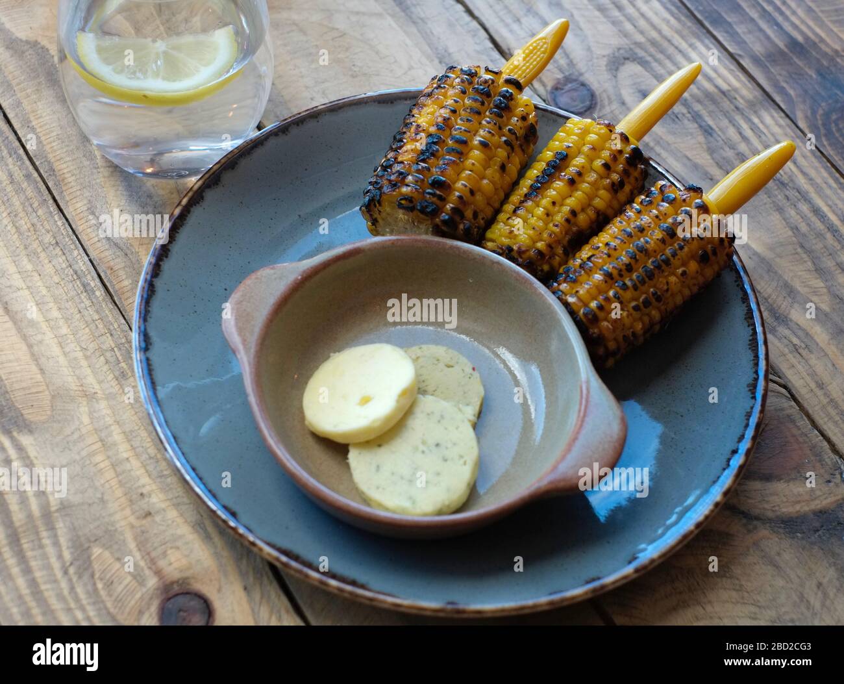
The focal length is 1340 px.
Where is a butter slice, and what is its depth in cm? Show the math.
Position in the image: (419, 462)
Opposite edges: (360, 492), (473, 431)
Apparent size = sqrt((473 - 360)**2 + (492 - 431)**2) = 128 px
Physical size ~ 4.9 cm
Depth = focal length * physical size / apparent size = 1340 * 4.9 / 128 = 51.3 cm
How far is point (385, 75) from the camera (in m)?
0.668
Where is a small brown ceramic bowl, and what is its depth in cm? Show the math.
Position in the image: (472, 323)
Opposite edges: (230, 310), (624, 428)
Apparent size = sqrt((624 - 230)**2 + (428 - 310)**2) = 411 px
Physical size ~ 16.7 cm
Depth = focal length * physical size / apparent size = 1340 * 16.7 / 411 = 54.4 cm
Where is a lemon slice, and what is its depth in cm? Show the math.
Position in the image: (157, 65)
Opposite edges: (74, 65), (233, 63)
Apparent size = sqrt((233 - 74)**2 + (65 - 63)**2) = 159 px
Physical size ~ 6.9 cm
Depth = focal length * physical size / apparent size = 1340 * 6.9 / 159 = 58.2 cm
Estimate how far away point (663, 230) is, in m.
0.549
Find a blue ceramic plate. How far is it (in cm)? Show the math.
Position in the image: (422, 571)
Opposite edges: (144, 273), (711, 511)
Apparent size = sqrt((711 - 144)**2 + (511 - 273)**2) = 615 px
Physical size ~ 24.7 cm
Depth = focal length * physical size / apparent size = 1340 * 24.7 / 615 = 53.8 cm
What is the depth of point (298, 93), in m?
0.660
